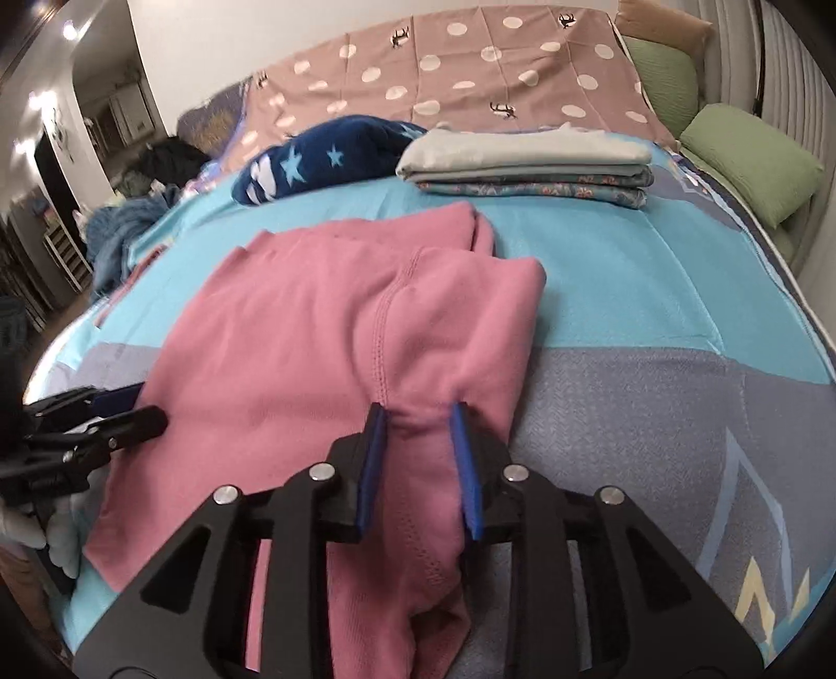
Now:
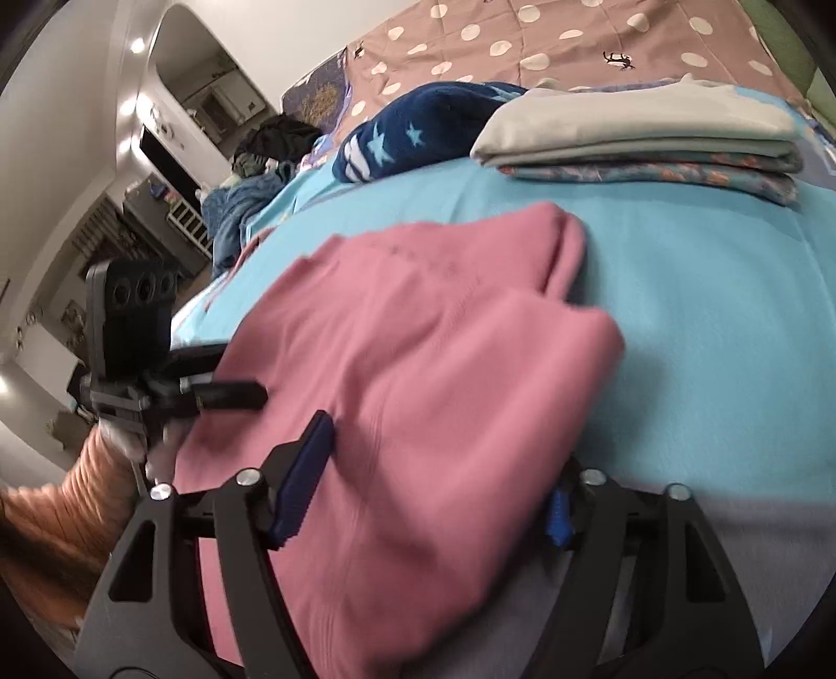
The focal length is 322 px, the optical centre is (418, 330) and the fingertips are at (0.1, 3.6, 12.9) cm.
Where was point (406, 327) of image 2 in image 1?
[371, 280]
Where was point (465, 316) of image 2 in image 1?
[418, 269]
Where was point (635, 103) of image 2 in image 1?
[526, 140]
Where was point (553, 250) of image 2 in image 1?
[472, 231]
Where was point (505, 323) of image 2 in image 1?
[463, 267]
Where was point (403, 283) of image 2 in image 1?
[360, 252]
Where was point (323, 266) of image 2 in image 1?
[258, 254]
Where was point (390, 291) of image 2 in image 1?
[348, 258]
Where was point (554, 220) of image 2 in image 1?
[470, 212]
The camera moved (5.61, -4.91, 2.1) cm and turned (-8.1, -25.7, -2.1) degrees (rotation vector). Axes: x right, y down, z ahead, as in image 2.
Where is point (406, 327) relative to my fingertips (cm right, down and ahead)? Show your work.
Same point in image 1: (371, 280)
Lens distortion: small
Corrected for the turn = (371, 280) rotated by (8.1, 25.7, 2.1) degrees = (523, 229)
Disparity in x = 523 - 406 = 117 px
Pixels from centre = 523 - 418 = 105 px
Depth = (focal length · move right - pixels from centre · move ahead) / disparity = (322 · 5.61 - 105 · 2.1) / 117 = (1806.42 - 220.5) / 117 = 1585.92 / 117 = 13.6 cm
Right of the camera = (x - centre x) · depth / focal length = (406 - 418) · 13.6 / 322 = -0.5 cm
Down from the camera = (y - centre y) · depth / focal length = (327 - 330) · 13.6 / 322 = -0.1 cm
Offset = (right, down, depth) - fingertips = (-0.5, -0.1, 13.6) - (0.1, 3.6, 12.9) = (-0.6, -3.7, 0.7) cm
Between the fingers? no
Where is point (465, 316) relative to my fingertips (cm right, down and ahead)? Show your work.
Same point in image 1: (418, 269)
Lens distortion: small
Corrected for the turn = (418, 269) rotated by (8.1, 25.7, 2.1) degrees = (580, 212)
Disparity in x = 580 - 465 = 115 px
Pixels from centre = 580 - 418 = 162 px
Depth = (focal length · move right - pixels from centre · move ahead) / disparity = (322 · 5.61 - 162 · 2.1) / 115 = (1806.42 - 340.2) / 115 = 1466.22 / 115 = 12.7 cm
Right of the camera = (x - centre x) · depth / focal length = (465 - 418) · 12.7 / 322 = 1.9 cm
Down from the camera = (y - centre y) · depth / focal length = (316 - 330) · 12.7 / 322 = -0.6 cm
Offset = (right, down, depth) - fingertips = (1.9, -0.6, 12.7) - (0.1, 3.6, 12.9) = (1.8, -4.2, -0.2) cm
Between the fingers? no
